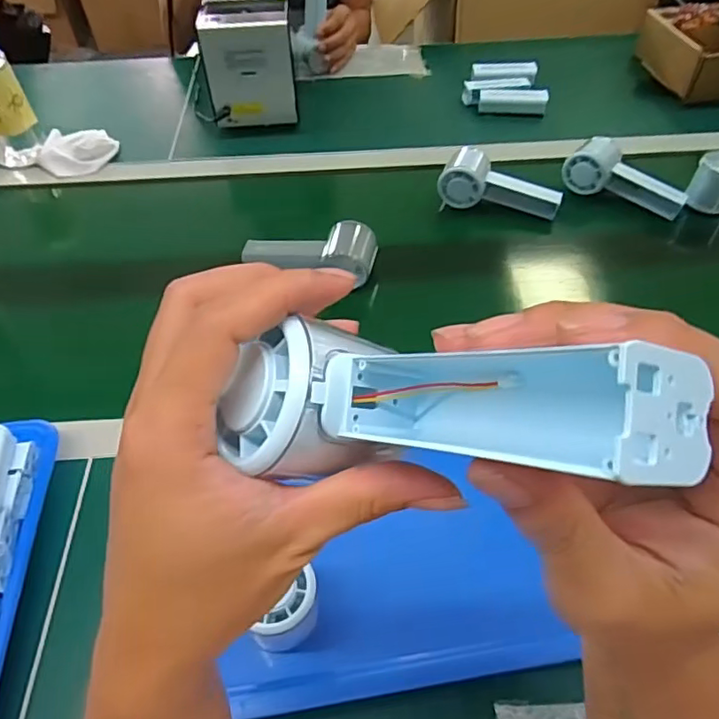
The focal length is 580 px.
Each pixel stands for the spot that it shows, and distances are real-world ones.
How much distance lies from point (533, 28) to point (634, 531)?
1.148 meters

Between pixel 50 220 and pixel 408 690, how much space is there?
0.879 m

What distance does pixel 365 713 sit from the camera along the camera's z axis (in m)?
0.421

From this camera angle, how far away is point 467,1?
3.509ft

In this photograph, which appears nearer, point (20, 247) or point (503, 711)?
point (503, 711)

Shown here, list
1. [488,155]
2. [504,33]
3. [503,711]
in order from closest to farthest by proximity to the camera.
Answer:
[503,711]
[488,155]
[504,33]

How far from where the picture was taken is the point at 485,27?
3.549 feet

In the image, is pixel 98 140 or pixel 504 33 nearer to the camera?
pixel 98 140

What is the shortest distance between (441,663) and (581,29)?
3.552ft

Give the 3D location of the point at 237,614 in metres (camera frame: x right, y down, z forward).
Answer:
(-0.039, 0.082, 0.186)

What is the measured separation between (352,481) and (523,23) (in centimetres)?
114.1

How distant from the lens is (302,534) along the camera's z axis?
18.5 cm

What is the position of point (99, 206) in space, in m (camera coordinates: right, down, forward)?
(-0.422, -0.248, 0.940)

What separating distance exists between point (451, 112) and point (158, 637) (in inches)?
35.62

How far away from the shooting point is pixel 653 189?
73.6 cm

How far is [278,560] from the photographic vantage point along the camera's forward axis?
185 mm

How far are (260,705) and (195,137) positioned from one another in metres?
0.809

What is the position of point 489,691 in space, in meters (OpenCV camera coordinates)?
(0.090, 0.229, 0.400)

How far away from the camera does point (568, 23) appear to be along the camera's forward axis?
1.050m

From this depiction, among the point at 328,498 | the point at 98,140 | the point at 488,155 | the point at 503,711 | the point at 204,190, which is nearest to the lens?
the point at 328,498

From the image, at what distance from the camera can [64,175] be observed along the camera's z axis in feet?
2.680

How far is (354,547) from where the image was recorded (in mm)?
459

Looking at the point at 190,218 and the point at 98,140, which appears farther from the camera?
the point at 190,218
